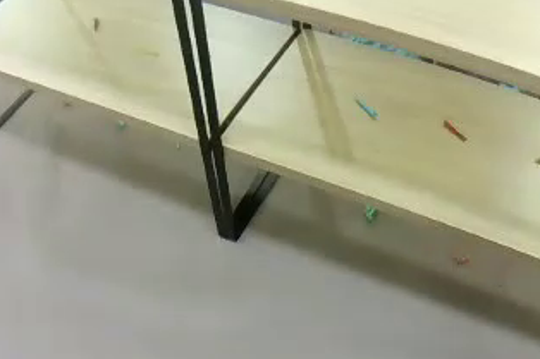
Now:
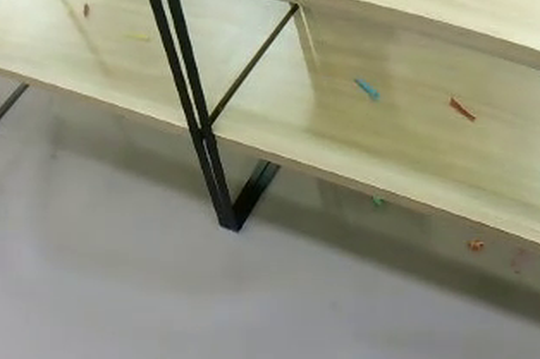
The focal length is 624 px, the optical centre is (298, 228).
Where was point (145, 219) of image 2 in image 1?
[145, 227]
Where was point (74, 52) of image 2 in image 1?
[84, 63]
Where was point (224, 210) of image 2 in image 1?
[224, 219]
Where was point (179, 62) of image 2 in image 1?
[197, 76]
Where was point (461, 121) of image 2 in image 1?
[454, 141]
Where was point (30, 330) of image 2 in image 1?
[30, 331]
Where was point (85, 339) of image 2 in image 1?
[85, 340]
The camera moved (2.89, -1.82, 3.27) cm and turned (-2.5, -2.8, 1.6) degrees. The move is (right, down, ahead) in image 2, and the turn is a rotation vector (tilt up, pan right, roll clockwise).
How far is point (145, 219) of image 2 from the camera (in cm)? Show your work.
Same point in image 1: (145, 227)
Lens distortion: small
Corrected for the turn = (145, 227) rotated by (2.5, 2.8, -1.6) degrees = (177, 204)
Parallax in x = 177 − 145 = 32 px
Pixels from centre = 177 − 298 = -121 px
Depth = (focal length × move right − pixels from centre × move ahead) / parallax = (624 × 2.89 − (-121) × 3.27) / 32 = (1803.36 − (-395.67)) / 32 = 2199.03 / 32 = 68.7 cm
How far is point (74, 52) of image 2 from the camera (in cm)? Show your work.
Same point in image 1: (84, 63)
Lens distortion: too large to triangulate
Depth ≈ 62.8 cm
